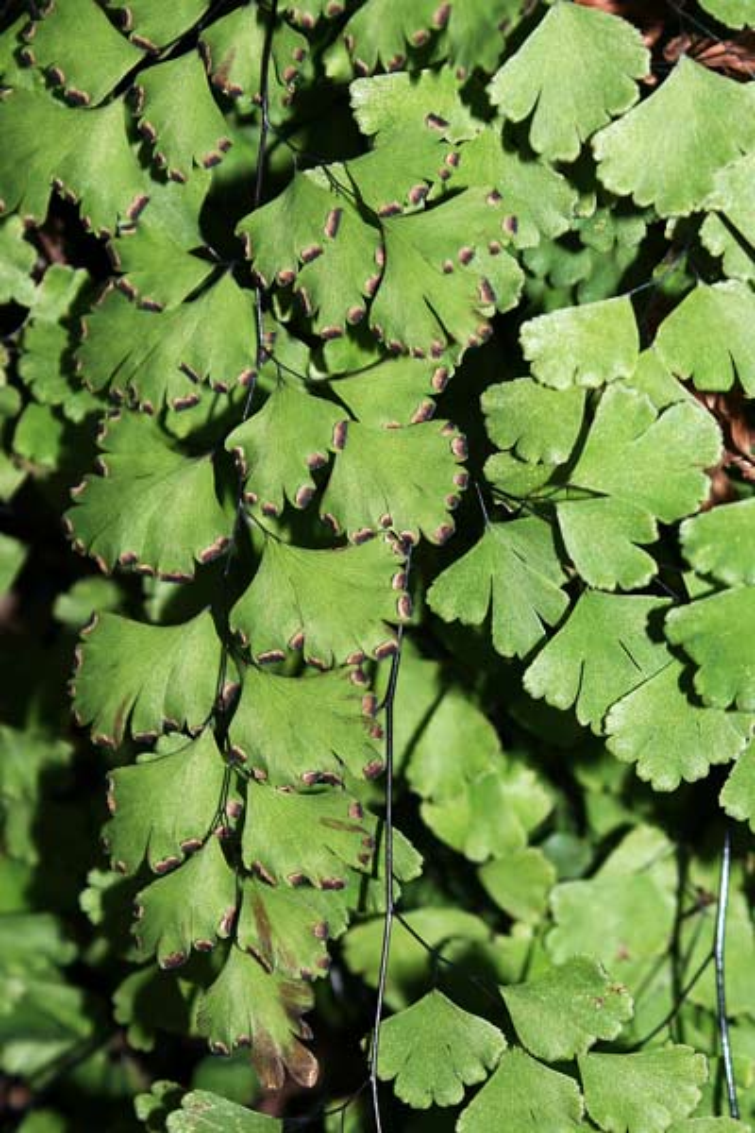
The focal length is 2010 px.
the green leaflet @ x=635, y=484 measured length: 2.1 centimeters
